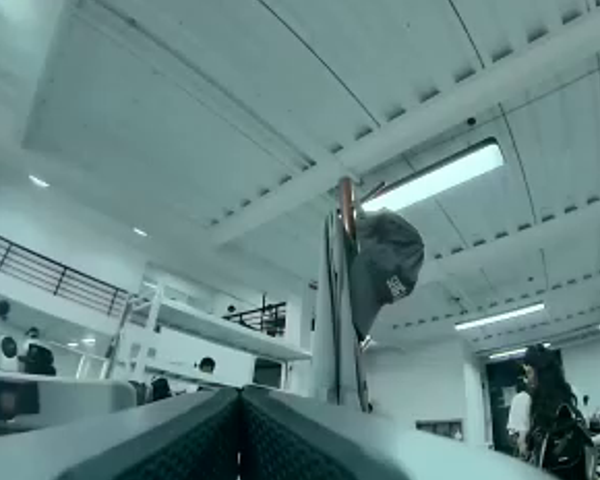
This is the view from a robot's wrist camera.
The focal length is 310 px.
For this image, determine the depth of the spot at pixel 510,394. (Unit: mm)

Roughly 6097 millimetres.

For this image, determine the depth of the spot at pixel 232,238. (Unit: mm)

Roughly 3041 millimetres.

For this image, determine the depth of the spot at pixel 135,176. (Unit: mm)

Roughly 2507 millimetres.

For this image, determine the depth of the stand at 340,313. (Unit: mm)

Roughly 515 millimetres.

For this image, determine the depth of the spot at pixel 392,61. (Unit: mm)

Roughly 1651 millimetres.

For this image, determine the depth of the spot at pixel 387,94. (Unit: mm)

Roughly 1851 millimetres.

